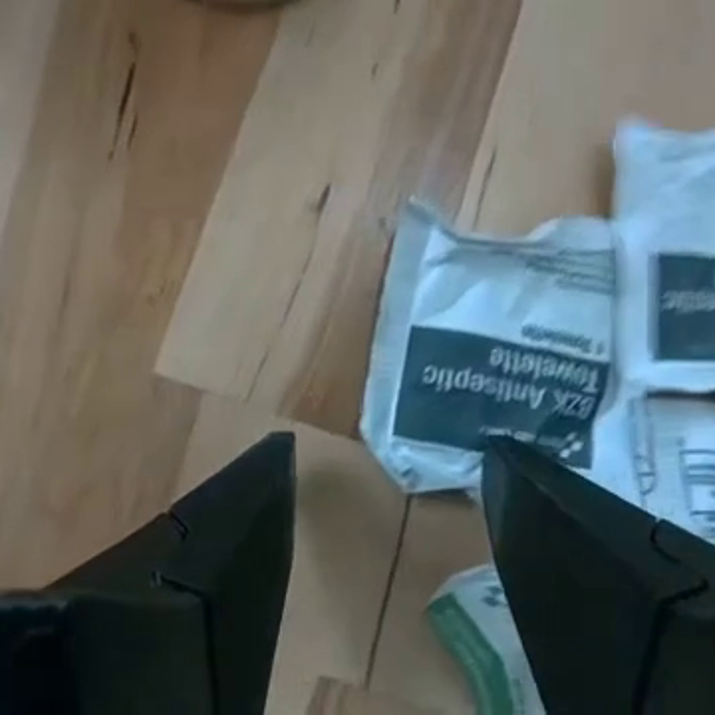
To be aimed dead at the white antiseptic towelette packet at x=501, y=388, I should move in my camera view up.
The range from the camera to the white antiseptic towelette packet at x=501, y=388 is 11 centimetres.
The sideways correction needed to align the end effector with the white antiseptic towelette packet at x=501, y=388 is 2 centimetres to the right.
